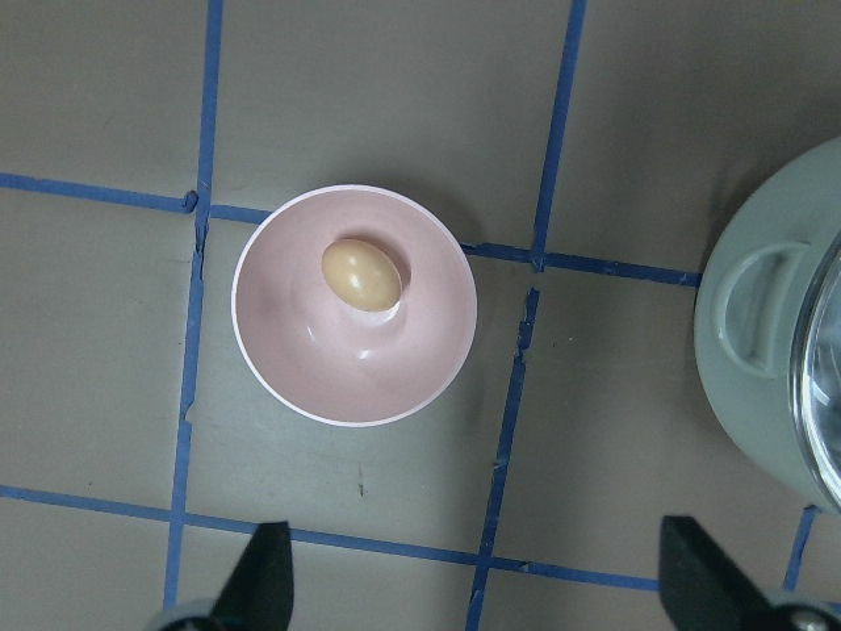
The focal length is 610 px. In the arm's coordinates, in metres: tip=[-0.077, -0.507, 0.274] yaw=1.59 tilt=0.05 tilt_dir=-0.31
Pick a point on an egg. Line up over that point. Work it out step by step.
Egg: pixel (360, 272)
Going straight down, the gripper lands at: (449, 347)
Gap right in the picture ~ -0.057 m
Gap up in the picture ~ 0.050 m
Picture right, in the arm's axes = (cos(yaw), sin(yaw)) = (cos(1.59), sin(1.59)) = (-0.019, 1.000)
Picture up, in the arm's axes = (-sin(yaw), cos(yaw)) = (-1.000, -0.019)
Move = gap right * picture right + gap up * picture up = -0.057 * (-0.019, 1.000) + 0.050 * (-1.000, -0.019) = (-0.049, -0.058) m
Target = tip + move = (-0.077, -0.507) + (-0.049, -0.058) = (-0.126, -0.565) m
Length of the move = sqrt((-0.049)**2 + (-0.058)**2) = 0.076 m
Lined up to begin with (within 0.02 m)? 0.076 >= 0.02, so no
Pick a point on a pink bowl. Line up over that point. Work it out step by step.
Pink bowl: pixel (351, 367)
Going straight down, the gripper lands at: (449, 347)
Gap right in the picture ~ -0.068 m
Gap up in the picture ~ -0.019 m
Picture right, in the arm's axes = (cos(yaw), sin(yaw)) = (cos(1.59), sin(1.59)) = (-0.019, 1.000)
Picture up, in the arm's axes = (-sin(yaw), cos(yaw)) = (-1.000, -0.019)
Move = gap right * picture right + gap up * picture up = -0.068 * (-0.019, 1.000) + (-0.019) * (-1.000, -0.019) = (0.020, -0.068) m
Target = tip + move = (-0.077, -0.507) + (0.020, -0.068) = (-0.057, -0.575) m
Length of the move = sqrt(0.020**2 + (-0.068)**2) = 0.071 m
Lined up to begin with (within 0.02 m)? 0.071 >= 0.02, so no
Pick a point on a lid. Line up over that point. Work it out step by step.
Lid: pixel (816, 421)
Going straight down, the gripper lands at: (449, 347)
Gap right in the picture ~ 0.187 m
Gap up in the picture ~ -0.022 m
Picture right, in the arm's axes = (cos(yaw), sin(yaw)) = (cos(1.59), sin(1.59)) = (-0.019, 1.000)
Picture up, in the arm's axes = (-sin(yaw), cos(yaw)) = (-1.000, -0.019)
Move = gap right * picture right + gap up * picture up = 0.187 * (-0.019, 1.000) + (-0.022) * (-1.000, -0.019) = (0.018, 0.187) m
Target = tip + move = (-0.077, -0.507) + (0.018, 0.187) = (-0.059, -0.320) m
Length of the move = sqrt(0.018**2 + 0.187**2) = 0.188 m
Lined up to begin with (within 0.02 m)? 0.188 >= 0.02, so no
